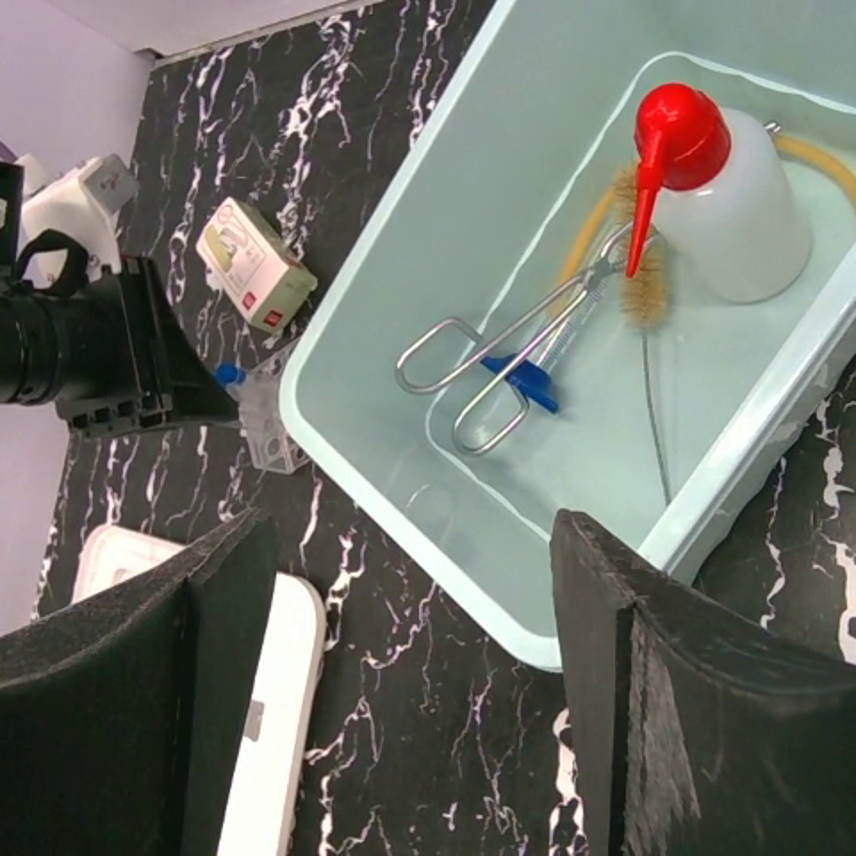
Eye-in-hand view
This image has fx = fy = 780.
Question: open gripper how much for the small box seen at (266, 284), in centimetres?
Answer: I'd estimate 6.0 cm.

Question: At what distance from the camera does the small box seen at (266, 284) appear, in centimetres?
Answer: It's roughly 58.2 cm from the lens.

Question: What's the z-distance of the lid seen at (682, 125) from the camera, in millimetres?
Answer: That's 291 mm.

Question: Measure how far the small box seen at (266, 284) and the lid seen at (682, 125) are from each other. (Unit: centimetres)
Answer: Straight line: 36.8 cm.

